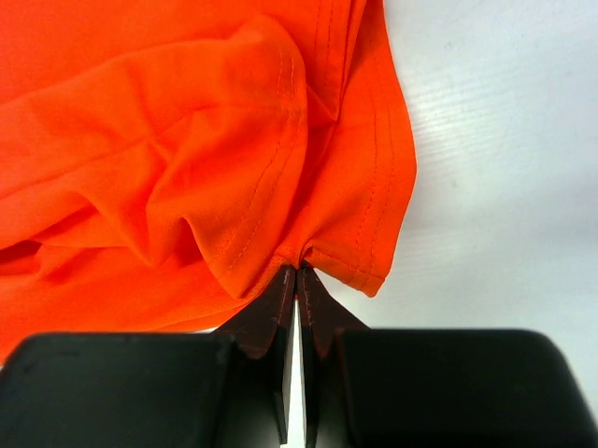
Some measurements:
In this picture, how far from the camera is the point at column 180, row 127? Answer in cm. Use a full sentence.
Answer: The depth of the point at column 180, row 127 is 19.3 cm.
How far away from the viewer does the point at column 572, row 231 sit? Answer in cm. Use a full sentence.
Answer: The range from the camera to the point at column 572, row 231 is 20.1 cm.
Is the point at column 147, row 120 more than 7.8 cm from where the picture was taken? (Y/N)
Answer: Y
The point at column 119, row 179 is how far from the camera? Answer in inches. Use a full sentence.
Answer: From where the picture was taken, the point at column 119, row 179 is about 7.7 in away.
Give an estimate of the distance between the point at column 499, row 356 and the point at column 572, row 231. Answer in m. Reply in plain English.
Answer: Straight-line distance, the point at column 499, row 356 to the point at column 572, row 231: 0.217 m.
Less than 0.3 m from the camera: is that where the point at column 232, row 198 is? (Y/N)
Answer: Y
